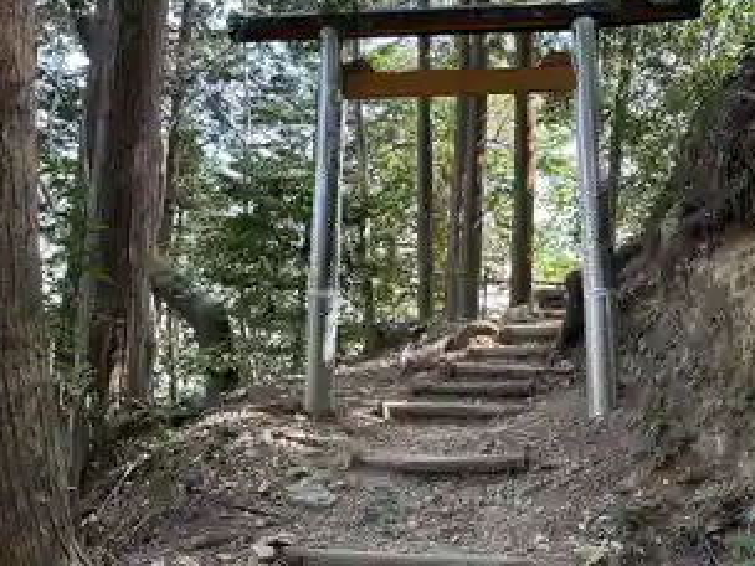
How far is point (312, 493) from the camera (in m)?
4.684
